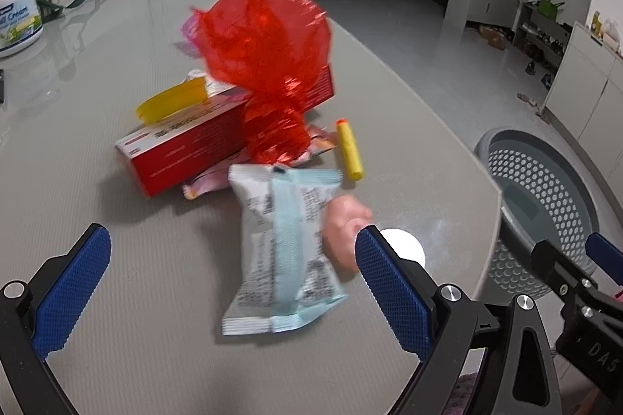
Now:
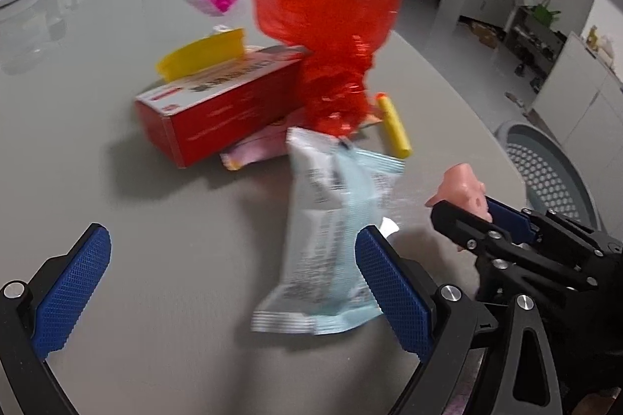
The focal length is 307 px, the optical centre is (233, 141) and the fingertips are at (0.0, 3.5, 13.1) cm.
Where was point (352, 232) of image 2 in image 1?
[283, 247]
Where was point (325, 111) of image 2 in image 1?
[262, 146]
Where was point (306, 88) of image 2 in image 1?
[246, 127]
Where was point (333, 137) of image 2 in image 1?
[271, 169]
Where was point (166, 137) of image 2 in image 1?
[133, 175]
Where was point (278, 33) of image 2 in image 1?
[226, 79]
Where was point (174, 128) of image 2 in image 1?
[136, 168]
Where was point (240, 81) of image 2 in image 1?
[192, 125]
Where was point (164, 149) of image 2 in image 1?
[136, 184]
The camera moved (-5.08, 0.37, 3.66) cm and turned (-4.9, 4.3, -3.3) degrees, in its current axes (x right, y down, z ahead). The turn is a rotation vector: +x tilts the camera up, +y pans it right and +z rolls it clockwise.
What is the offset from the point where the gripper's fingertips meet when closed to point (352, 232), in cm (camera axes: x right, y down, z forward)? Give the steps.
Match in image 1: (283, 247)
Lens distortion: too large to triangulate
Estimated depth: about 13.6 cm
Right of the camera: about 5.8 cm
Down from the camera: about 4.4 cm
From the fingertips = (right, down, depth) - fingertips = (5.8, 4.4, 13.6) - (0.0, 3.5, 13.1) = (5.8, 0.9, 0.5) cm
Between the fingers? no
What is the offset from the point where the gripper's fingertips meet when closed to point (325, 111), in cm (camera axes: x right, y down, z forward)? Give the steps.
Match in image 1: (262, 146)
Lens distortion: small
With the camera's turn undone = (262, 146) rotated by (4.9, -4.3, 3.3) degrees = (239, 121)
Disparity in x = 239 - 325 = -86 px
Pixels from centre = 239 - 233 = 6 px
Depth = (focal length * move right - pixels from centre * move ahead) / disparity = (307 * (-5.08) - 6 * 3.66) / (-86) = (-1559.56 - 21.96) / (-86) = -1581.52 / (-86) = 18.4 cm
Right of the camera: about 5.7 cm
Down from the camera: about -1.9 cm
From the fingertips = (right, down, depth) - fingertips = (5.7, -1.9, 18.4) - (0.0, 3.5, 13.1) = (5.7, -5.4, 5.3) cm
Between the fingers? no
